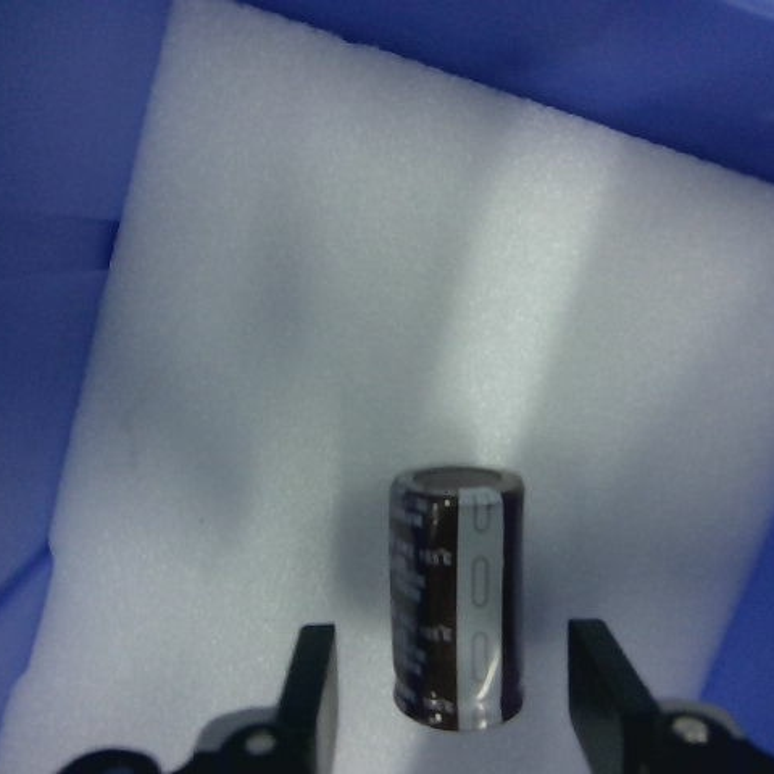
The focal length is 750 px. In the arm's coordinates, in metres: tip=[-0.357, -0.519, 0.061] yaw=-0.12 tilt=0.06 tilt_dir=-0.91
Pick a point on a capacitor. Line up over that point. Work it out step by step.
Capacitor: pixel (453, 516)
Going straight down, the gripper lands at: (442, 622)
Gap right in the picture ≈ 0.003 m
Gap up in the picture ≈ 0.026 m
Picture right, in the arm's axes = (cos(yaw), sin(yaw)) = (cos(-0.12), sin(-0.12)) = (0.993, -0.120)
Picture up, in the arm's axes = (-sin(yaw), cos(yaw)) = (0.120, 0.993)
Move = gap right × picture right + gap up × picture up = 0.003 × (0.993, -0.120) + 0.026 × (0.120, 0.993) = (0.006, 0.025) m
New position = tip + move = (-0.357, -0.519) + (0.006, 0.025) = (-0.351, -0.494) m
Distance to move = √(0.006² + 0.025²) = 0.026 m
Lined up to begin with (within 0.02 m)? 0.026 ≥ 0.02, so no
